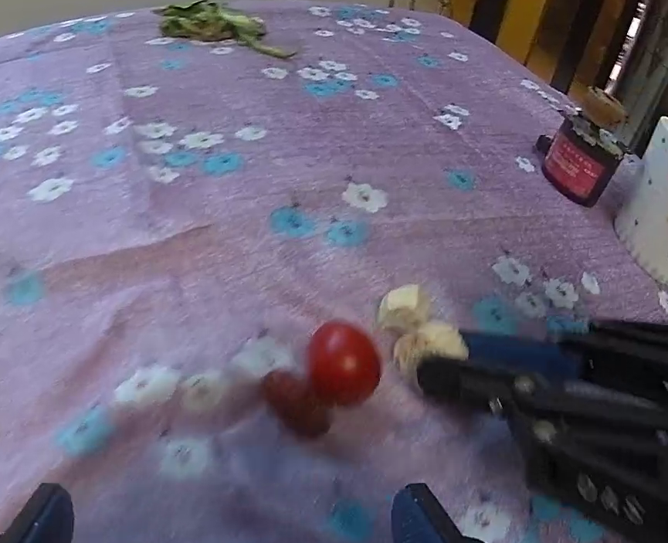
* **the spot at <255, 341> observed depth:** 19 cm
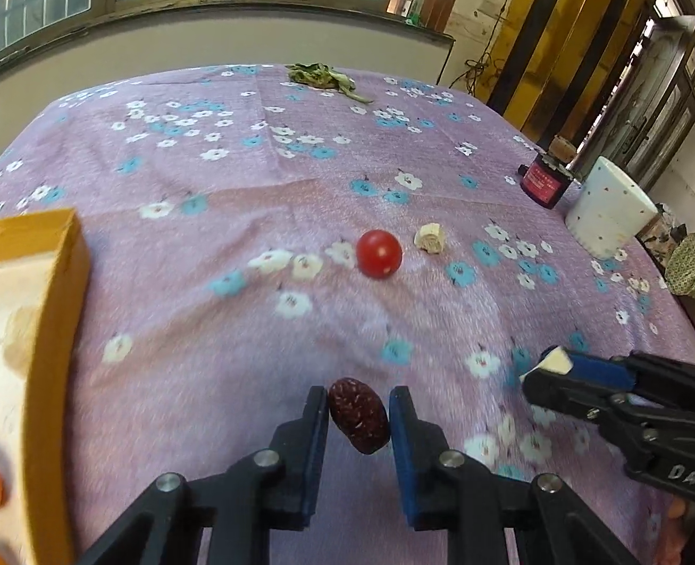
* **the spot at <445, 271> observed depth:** 23 cm
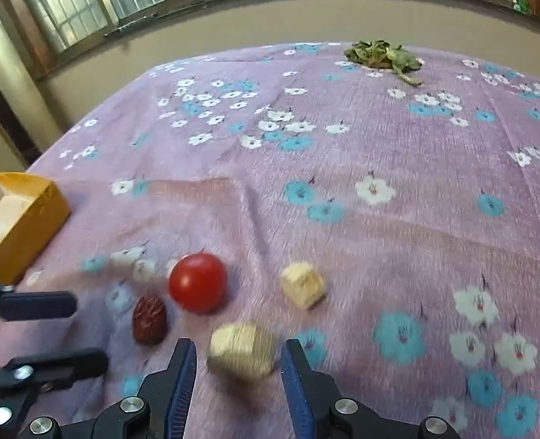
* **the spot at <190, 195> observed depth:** 22 cm
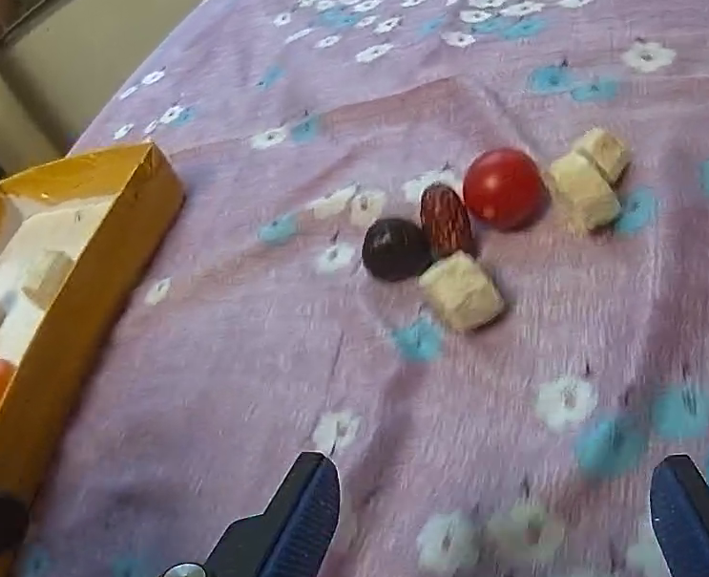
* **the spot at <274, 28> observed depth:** 48 cm
